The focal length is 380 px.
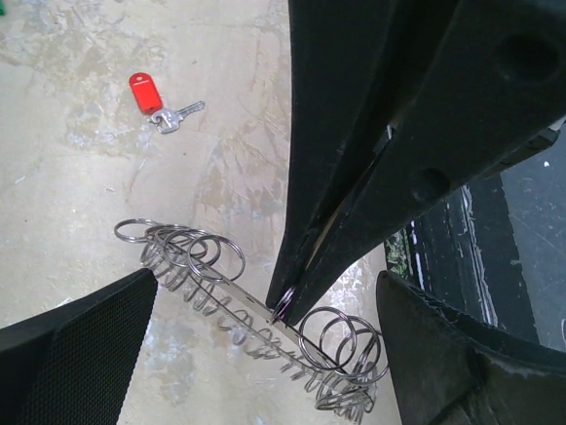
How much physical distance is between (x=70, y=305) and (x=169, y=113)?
0.965 feet

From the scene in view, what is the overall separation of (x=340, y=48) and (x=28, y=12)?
0.440 metres

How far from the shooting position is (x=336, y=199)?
10.1cm

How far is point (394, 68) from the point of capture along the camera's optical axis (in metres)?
0.069

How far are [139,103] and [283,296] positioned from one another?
30.3 cm

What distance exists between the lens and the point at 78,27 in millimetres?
381

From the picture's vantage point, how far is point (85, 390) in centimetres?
9.5

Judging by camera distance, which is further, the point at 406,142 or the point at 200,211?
the point at 200,211

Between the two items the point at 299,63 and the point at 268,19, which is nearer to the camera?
the point at 299,63

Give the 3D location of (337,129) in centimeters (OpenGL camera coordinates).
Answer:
(1.2, 1.8, -8.2)

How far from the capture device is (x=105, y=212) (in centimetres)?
32.4

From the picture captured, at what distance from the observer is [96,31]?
383 mm

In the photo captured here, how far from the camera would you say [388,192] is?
8.4cm

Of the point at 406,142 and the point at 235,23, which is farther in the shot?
the point at 235,23

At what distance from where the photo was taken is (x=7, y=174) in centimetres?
31.9

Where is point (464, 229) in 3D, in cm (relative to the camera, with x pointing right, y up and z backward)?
(18.2, -1.7, -37.7)

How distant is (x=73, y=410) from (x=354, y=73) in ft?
0.322
